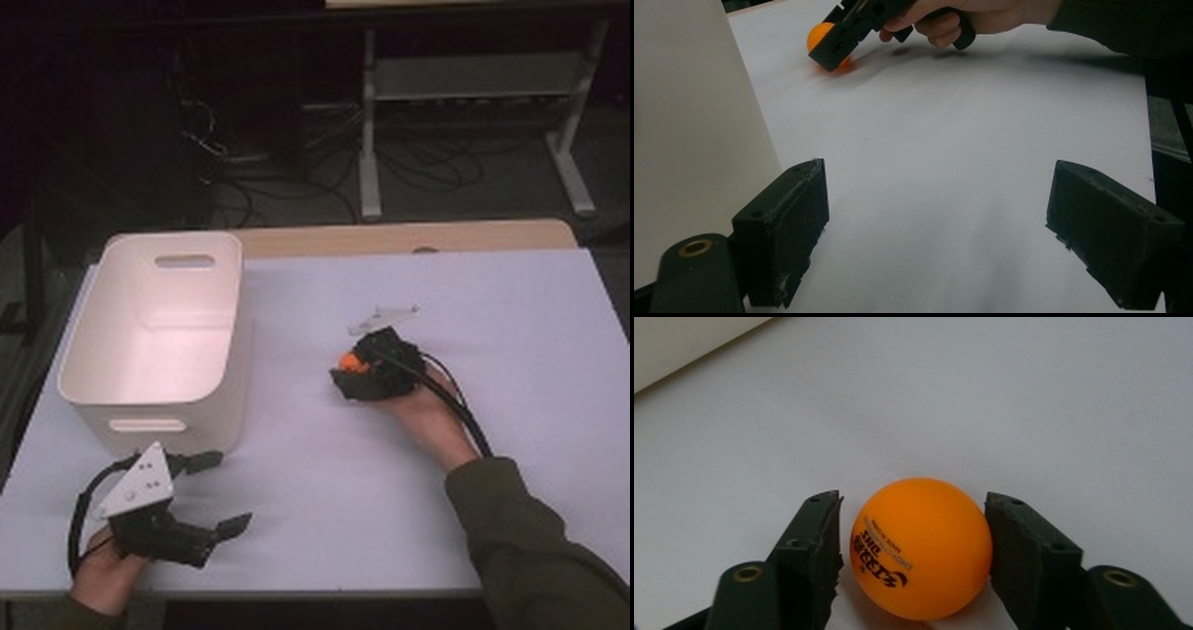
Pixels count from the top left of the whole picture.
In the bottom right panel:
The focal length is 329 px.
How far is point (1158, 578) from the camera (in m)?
0.109
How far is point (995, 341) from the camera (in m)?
0.176
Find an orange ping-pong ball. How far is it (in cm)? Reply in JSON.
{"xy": [922, 549], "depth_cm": 6.7}
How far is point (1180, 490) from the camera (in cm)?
12.5
